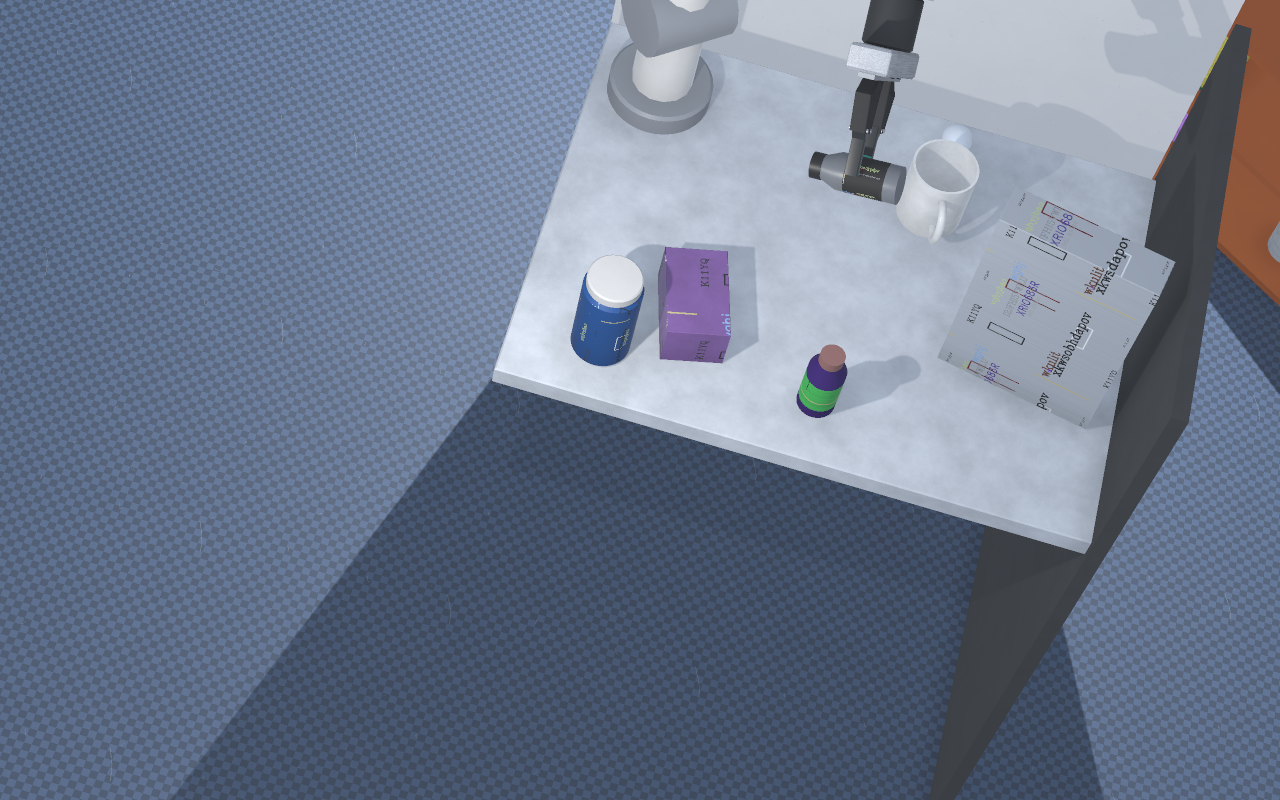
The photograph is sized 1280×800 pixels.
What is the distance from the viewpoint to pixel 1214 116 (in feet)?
10.324

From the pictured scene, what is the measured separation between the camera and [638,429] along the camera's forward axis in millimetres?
4113

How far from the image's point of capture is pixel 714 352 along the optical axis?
3.171 m

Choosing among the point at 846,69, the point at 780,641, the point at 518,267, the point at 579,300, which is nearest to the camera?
the point at 579,300

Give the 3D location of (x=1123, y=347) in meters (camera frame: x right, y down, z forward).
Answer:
(0.557, -0.061, 3.068)

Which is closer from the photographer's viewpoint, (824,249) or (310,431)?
(824,249)

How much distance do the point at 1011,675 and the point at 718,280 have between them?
682 millimetres

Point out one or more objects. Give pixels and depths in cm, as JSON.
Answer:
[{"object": "box", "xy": [694, 305], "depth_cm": 315.6}]

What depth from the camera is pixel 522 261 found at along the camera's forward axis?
13.927ft

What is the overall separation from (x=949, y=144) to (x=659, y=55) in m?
0.377

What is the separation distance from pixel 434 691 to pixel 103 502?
56.8cm

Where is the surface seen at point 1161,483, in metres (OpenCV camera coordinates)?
(0.823, 0.132, 4.200)

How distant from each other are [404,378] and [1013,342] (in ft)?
4.080

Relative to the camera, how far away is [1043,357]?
314.9 cm

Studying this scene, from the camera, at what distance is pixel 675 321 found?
314.0 cm

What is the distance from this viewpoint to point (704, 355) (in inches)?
125.07

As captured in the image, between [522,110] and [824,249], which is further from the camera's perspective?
[522,110]

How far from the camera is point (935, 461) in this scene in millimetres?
3165
